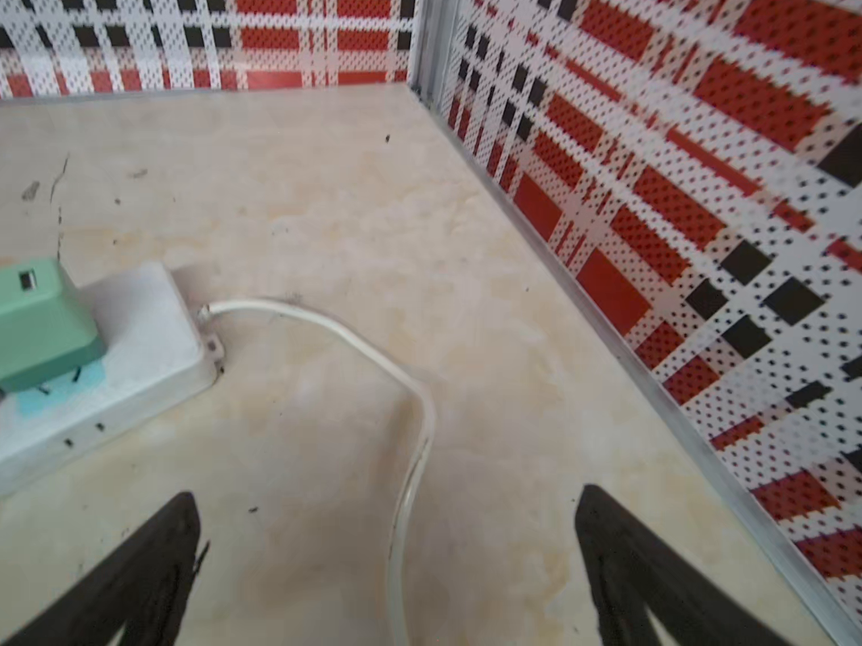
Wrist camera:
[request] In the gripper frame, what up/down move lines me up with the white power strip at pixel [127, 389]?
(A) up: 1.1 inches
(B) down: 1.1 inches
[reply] B
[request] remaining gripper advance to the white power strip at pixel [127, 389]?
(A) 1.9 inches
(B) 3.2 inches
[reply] B
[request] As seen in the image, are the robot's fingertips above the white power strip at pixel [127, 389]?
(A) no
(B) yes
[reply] A
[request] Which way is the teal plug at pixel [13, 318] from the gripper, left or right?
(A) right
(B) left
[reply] B
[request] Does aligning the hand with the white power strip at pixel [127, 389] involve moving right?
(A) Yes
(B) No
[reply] B
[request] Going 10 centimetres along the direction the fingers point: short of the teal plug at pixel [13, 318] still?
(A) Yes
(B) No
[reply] B
